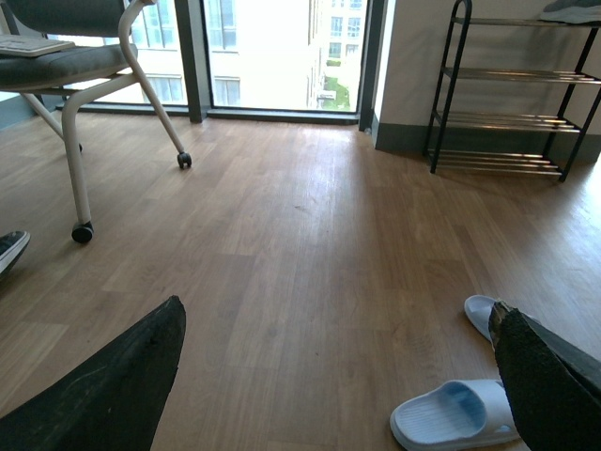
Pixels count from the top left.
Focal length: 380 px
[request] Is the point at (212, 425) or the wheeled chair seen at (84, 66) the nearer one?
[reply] point at (212, 425)
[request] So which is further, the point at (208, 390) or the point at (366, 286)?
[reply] point at (366, 286)
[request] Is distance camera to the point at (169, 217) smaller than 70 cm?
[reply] no
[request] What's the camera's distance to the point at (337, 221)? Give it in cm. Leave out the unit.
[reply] 106.6
